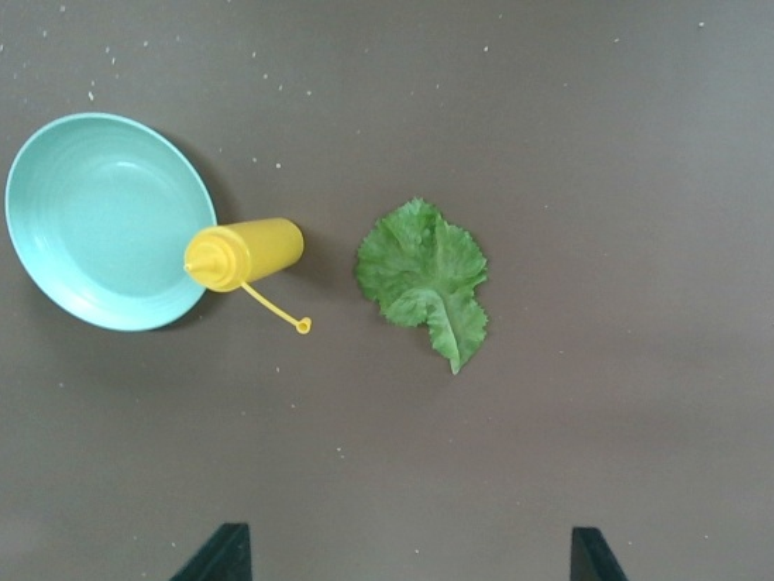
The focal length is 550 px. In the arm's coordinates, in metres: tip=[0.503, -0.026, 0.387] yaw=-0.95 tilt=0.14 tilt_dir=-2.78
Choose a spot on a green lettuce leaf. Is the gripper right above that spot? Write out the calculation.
Green lettuce leaf: at (422, 264)
Where the gripper would land: (451, 303)
Offset right in the picture ≈ -0.027 m
Offset up in the picture ≈ 0.039 m
Picture right, in the arm's axes = (cos(yaw), sin(yaw)) = (cos(-0.95), sin(-0.95)) = (0.582, -0.813)
Picture up, in the arm's axes = (-sin(yaw), cos(yaw)) = (0.813, 0.582)
Move = offset right × picture right + offset up × picture up = -0.027 × (0.582, -0.813) + 0.039 × (0.813, 0.582) = (0.016, 0.045) m
New position = tip + move = (0.503, -0.026) + (0.016, 0.045) = (0.519, 0.019) m
Length of the move = √(0.016² + 0.045²) = 0.048 m
Lined up (within 0.02 m)? 0.048 ≥ 0.02, so no
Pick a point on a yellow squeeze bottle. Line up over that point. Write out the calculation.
Yellow squeeze bottle: at (227, 257)
Where the gripper would land: (451, 303)
Offset right in the picture ≈ -0.154 m
Offset up in the picture ≈ 0.062 m
Picture right, in the arm's axes = (cos(yaw), sin(yaw)) = (cos(-0.95), sin(-0.95)) = (0.582, -0.813)
Picture up, in the arm's axes = (-sin(yaw), cos(yaw)) = (0.813, 0.582)
Move = offset right × picture right + offset up × picture up = -0.154 × (0.582, -0.813) + 0.062 × (0.813, 0.582) = (-0.039, 0.161) m
New position = tip + move = (0.503, -0.026) + (-0.039, 0.161) = (0.464, 0.135) m
Length of the move = √((-0.039)² + 0.161²) = 0.166 m
Lined up to begin with (within 0.02 m)? 0.166 ≥ 0.02, so no
